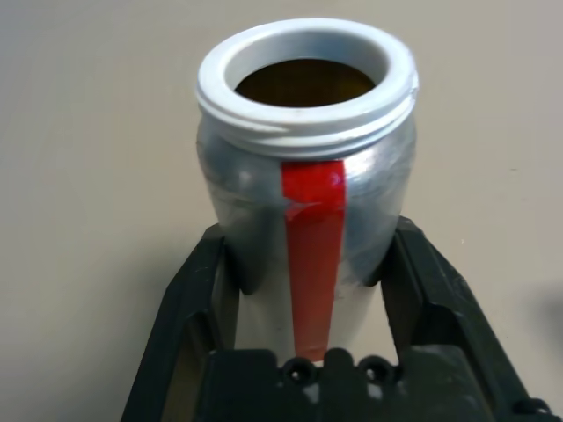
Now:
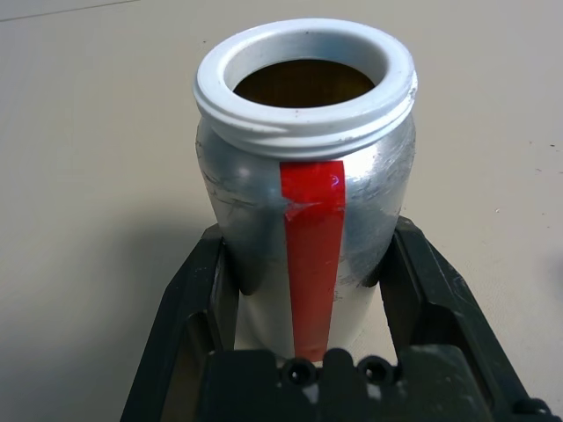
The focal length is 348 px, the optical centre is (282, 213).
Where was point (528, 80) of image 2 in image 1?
[473, 107]
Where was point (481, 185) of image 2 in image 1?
[445, 234]
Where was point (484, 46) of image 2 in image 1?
[426, 80]
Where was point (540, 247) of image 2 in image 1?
[511, 289]
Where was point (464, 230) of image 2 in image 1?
hidden
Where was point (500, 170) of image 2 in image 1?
[460, 212]
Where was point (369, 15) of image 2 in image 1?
hidden
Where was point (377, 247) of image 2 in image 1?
on the gripper
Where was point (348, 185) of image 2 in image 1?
moved
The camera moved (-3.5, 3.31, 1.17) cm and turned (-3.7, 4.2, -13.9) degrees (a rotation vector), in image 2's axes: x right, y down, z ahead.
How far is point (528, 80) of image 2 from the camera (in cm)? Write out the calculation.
Match in image 1: (473, 107)
Lens distortion: small
Corrected for the turn = (473, 107) rotated by (3.7, -4.2, 13.9) degrees = (466, 132)
Shift in x = 466 - 528 = -62 px
Pixels from centre = 466 - 282 = 184 px
Depth = (focal length * move right - pixels from centre * move ahead) / shift = (348 * (-3.5) - 184 * 1.17) / (-62) = (-1218 - 215.28) / (-62) = -1433.28 / (-62) = 23.1 cm
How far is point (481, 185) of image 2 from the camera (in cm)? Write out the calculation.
Match in image 1: (445, 234)
Lens distortion: small
Corrected for the turn = (445, 234) rotated by (3.7, -4.2, 13.9) degrees = (408, 246)
Shift in x = 408 - 481 = -73 px
Pixels from centre = 408 - 282 = 126 px
Depth = (focal length * move right - pixels from centre * move ahead) / shift = (348 * (-3.5) - 126 * 1.17) / (-73) = (-1218 - 147.42) / (-73) = -1365.42 / (-73) = 18.7 cm
